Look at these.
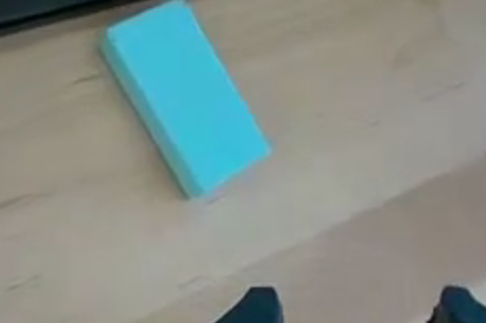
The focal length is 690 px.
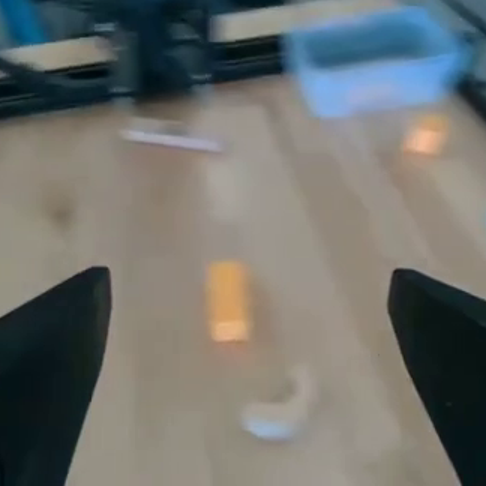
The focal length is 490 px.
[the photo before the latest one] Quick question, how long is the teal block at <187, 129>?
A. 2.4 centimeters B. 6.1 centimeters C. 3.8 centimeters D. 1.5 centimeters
B
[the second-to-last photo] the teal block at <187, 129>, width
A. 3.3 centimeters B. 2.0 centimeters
A
